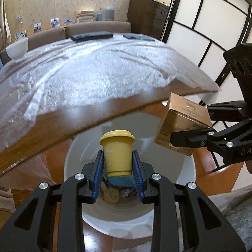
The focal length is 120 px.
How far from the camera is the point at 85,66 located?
0.741ft

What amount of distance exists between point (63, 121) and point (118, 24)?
186.1 centimetres

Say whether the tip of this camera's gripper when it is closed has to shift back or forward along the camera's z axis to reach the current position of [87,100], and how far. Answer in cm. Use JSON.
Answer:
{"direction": "forward", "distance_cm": 4.2}

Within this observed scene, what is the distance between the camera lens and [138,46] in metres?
0.346

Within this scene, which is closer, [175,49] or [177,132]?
[177,132]

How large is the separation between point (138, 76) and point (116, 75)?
44mm

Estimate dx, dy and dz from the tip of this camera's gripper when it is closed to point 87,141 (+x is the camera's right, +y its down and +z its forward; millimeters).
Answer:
(-68, -3, 101)

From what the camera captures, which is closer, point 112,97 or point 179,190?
point 179,190

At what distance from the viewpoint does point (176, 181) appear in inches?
10.63

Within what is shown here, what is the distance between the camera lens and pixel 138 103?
0.610ft

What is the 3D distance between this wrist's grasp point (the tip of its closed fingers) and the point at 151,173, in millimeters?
53

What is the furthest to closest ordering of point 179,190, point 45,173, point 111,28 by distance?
1. point 111,28
2. point 45,173
3. point 179,190

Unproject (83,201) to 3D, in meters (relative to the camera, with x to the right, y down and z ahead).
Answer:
(-0.026, 0.049, 0.062)

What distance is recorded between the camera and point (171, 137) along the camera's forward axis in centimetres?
14.3

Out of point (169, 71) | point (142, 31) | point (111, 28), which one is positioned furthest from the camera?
point (142, 31)

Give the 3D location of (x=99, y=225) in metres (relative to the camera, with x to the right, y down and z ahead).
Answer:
(-0.041, 0.170, 0.147)

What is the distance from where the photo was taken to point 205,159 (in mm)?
1093

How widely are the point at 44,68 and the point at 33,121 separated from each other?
15.8 cm

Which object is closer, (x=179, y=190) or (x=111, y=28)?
(x=179, y=190)

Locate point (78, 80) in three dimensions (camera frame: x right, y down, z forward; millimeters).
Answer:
(-85, -84, 196)

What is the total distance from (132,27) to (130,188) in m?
2.165

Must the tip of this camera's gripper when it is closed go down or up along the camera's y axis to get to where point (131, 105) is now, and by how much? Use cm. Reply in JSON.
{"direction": "up", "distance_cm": 6.8}

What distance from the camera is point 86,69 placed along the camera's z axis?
21.9cm

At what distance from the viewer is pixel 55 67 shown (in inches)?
8.41

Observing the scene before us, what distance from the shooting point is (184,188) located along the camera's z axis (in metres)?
0.067

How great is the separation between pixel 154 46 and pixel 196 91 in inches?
10.21

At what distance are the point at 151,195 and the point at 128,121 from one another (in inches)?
8.41
